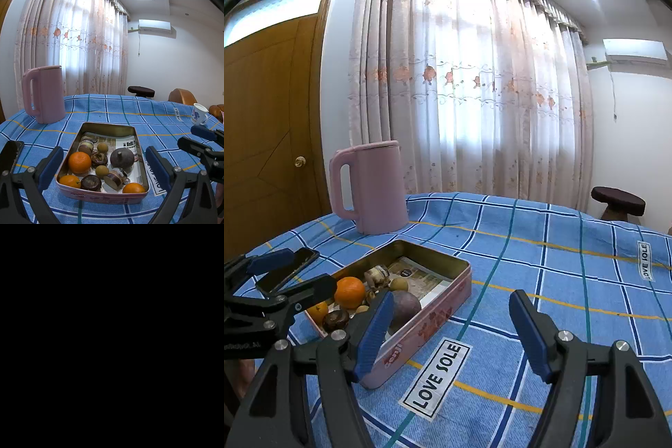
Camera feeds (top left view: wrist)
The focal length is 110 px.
The spot at pixel (126, 127) and the blue checked cloth located at (158, 120): how much farther off is the second one?
(A) 15 cm
(B) 23 cm
Answer: (A)
In this photo, does the tin located at (107, 128) lie less than 10 cm from the point the shot was taken from?
(A) No
(B) Yes
Answer: (A)
how much further back is the spot at pixel (164, 62) compared to the spot at pixel (123, 116)
(A) 170 cm
(B) 320 cm
(C) 602 cm
Answer: (A)
At what distance from the camera does the spot at pixel (130, 175) appear?
(A) 40 cm
(B) 19 cm
(C) 28 cm
(D) 58 cm
Answer: (B)
